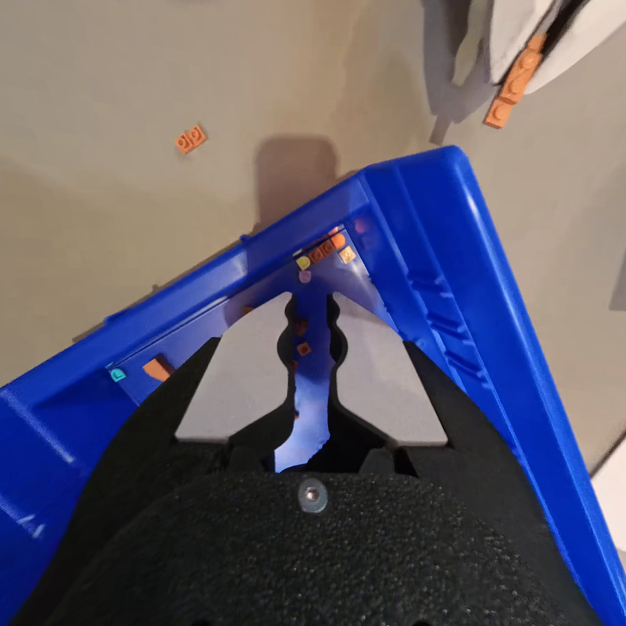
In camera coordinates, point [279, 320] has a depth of 105 millimeters.
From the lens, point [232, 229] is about 165 millimeters away.
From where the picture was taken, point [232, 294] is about 173 millimeters away.
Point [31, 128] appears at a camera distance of 145 millimeters.
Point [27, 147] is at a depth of 146 millimeters.
